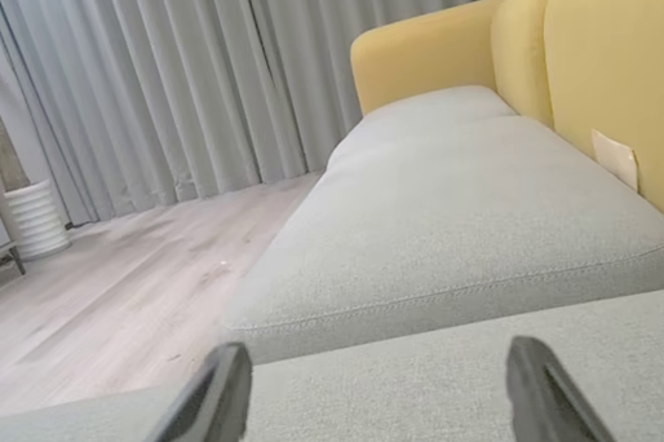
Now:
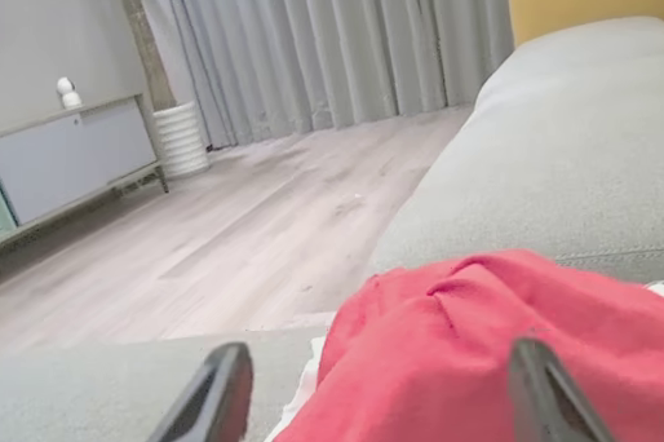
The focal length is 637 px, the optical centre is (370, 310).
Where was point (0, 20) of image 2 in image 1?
out of view
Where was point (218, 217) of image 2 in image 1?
[81, 295]
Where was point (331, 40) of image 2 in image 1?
[188, 114]
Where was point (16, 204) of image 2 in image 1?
out of view
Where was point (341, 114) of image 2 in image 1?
[205, 185]
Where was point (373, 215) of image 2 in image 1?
[240, 280]
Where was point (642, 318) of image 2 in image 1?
moved
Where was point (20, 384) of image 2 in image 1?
out of view
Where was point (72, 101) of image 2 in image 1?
out of view
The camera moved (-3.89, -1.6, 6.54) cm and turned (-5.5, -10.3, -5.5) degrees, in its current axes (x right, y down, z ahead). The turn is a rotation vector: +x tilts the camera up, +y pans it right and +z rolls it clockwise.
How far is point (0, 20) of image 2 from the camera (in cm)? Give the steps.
Same point in image 1: out of view, so can't triangulate
Depth by eye ≈ 280.3 cm
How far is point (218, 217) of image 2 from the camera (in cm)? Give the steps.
Same point in image 1: (81, 295)
Lens distortion: small
Corrected for the turn = (81, 295) rotated by (5.5, 10.3, 5.5) degrees = (213, 215)
Parallax in x = 213 − 218 = -5 px, too small to triangulate
Depth by eye ≈ 251.4 cm
